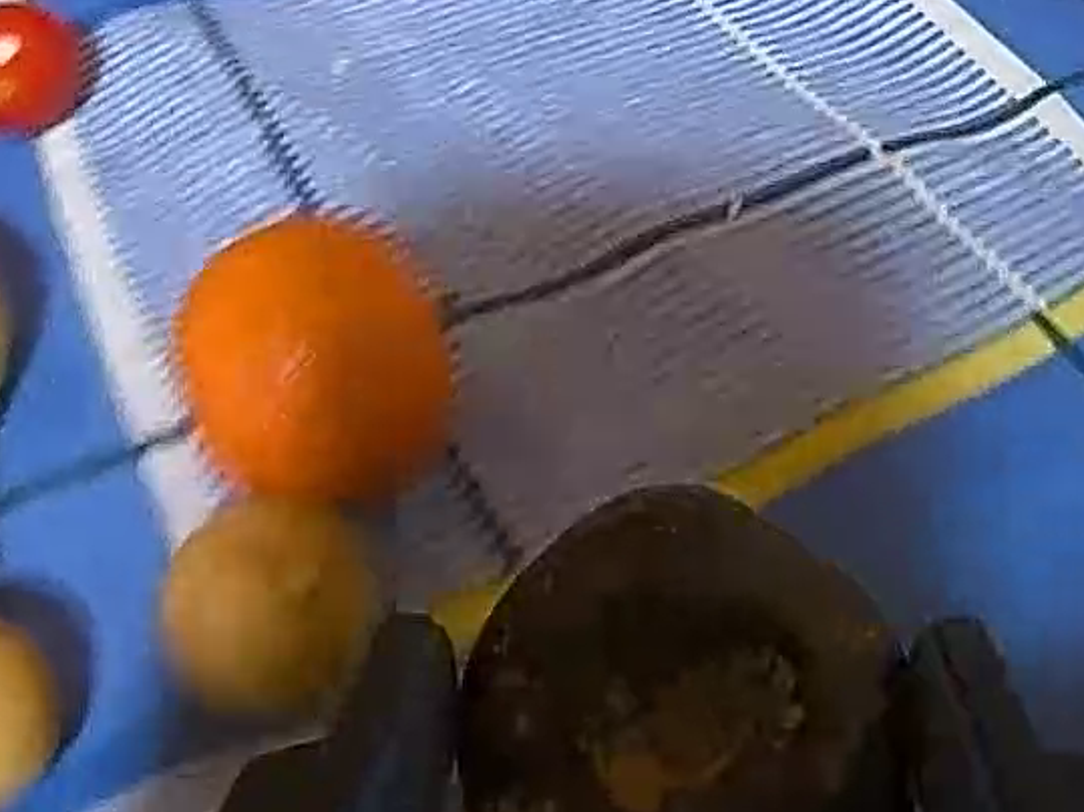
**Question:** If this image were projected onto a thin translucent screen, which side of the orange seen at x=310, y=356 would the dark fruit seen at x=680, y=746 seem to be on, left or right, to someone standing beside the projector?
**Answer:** right

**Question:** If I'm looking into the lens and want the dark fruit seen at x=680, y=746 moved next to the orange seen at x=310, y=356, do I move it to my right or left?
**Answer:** right

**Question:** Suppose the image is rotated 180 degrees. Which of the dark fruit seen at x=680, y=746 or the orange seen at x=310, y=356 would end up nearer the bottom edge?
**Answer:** the orange

